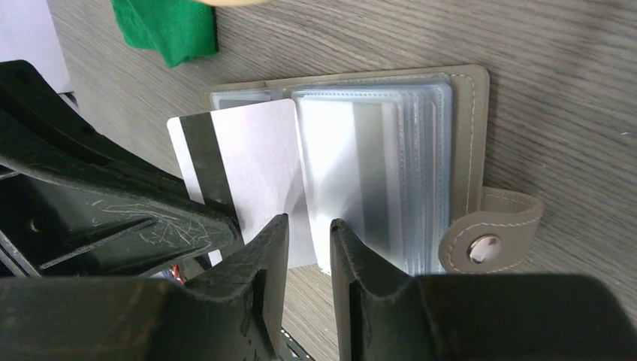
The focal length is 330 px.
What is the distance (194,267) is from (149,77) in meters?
0.18

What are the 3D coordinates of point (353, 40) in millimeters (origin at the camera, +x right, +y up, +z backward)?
(15, 57, -127)

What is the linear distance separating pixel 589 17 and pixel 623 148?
35mm

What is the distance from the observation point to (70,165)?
0.415ft

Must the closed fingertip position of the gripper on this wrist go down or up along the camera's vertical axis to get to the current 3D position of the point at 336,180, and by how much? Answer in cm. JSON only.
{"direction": "up", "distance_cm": 2.0}

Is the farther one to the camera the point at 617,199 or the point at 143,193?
the point at 143,193

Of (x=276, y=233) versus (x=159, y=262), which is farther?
(x=159, y=262)

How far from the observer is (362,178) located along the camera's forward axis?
12.9 centimetres

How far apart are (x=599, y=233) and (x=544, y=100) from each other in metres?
0.04

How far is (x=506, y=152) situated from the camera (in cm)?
10.6

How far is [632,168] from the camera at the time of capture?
86mm

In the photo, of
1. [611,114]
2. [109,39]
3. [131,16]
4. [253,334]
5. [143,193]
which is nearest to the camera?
[253,334]

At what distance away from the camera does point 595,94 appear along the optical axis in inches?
3.38

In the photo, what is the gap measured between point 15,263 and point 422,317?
0.17 meters

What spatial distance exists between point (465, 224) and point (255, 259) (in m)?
0.06

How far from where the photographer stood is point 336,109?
126 millimetres

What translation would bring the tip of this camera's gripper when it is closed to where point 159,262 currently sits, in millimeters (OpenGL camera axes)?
(-69, -18, 0)

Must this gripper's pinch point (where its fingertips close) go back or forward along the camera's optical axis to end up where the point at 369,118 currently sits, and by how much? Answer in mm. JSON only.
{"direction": "back", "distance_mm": 32}

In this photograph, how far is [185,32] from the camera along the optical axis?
6.91 inches

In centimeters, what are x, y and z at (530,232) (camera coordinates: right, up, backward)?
(6.3, -1.4, -9.3)

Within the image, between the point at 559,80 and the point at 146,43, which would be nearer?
the point at 559,80

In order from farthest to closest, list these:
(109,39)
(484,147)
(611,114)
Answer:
(109,39), (484,147), (611,114)

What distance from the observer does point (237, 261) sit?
9.0cm

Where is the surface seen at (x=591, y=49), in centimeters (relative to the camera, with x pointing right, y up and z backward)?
(7.2, 3.5, -8.3)

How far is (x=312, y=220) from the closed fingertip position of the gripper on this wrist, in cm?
0.9

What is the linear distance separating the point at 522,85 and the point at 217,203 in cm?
12.4

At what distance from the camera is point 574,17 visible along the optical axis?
83 millimetres
